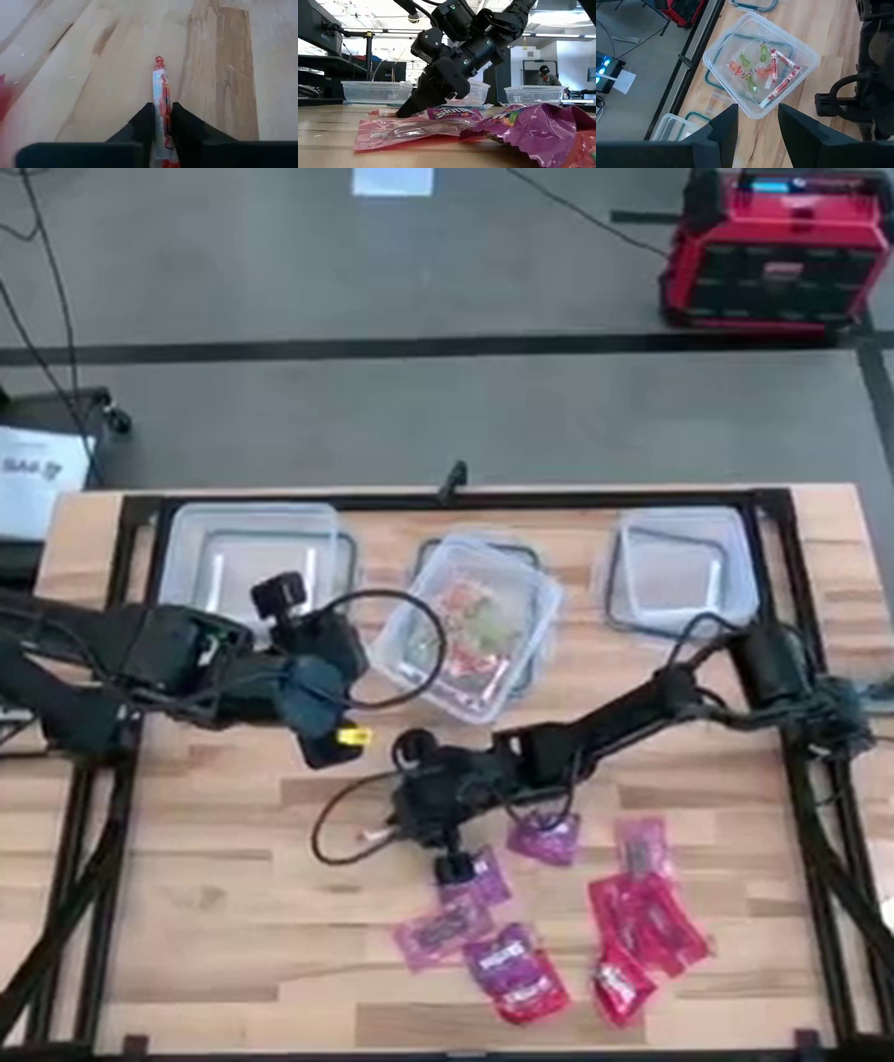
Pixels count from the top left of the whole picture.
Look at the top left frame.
what's the side-to-side gap from the fingers to the candy stick @ (160, 93) left 0.1 inches
Where is the candy stick @ (160, 93) vertically relative to where my hand is pointing, in the wrist camera image? up 0.7 inches
